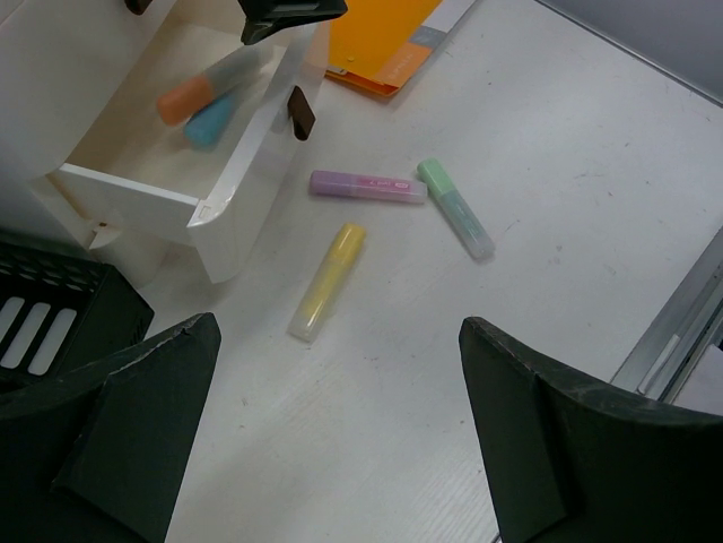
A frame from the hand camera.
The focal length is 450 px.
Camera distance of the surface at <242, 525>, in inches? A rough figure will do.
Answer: Close to 12 in.
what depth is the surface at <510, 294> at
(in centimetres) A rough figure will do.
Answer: Approximately 41 cm.
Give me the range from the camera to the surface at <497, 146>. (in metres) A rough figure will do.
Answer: Somewhere near 0.49 m.
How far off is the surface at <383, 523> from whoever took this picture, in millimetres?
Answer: Depth: 321 mm.
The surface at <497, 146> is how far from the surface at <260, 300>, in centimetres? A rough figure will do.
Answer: That's roughly 31 cm.
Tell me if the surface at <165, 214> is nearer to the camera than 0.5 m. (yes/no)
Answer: Yes
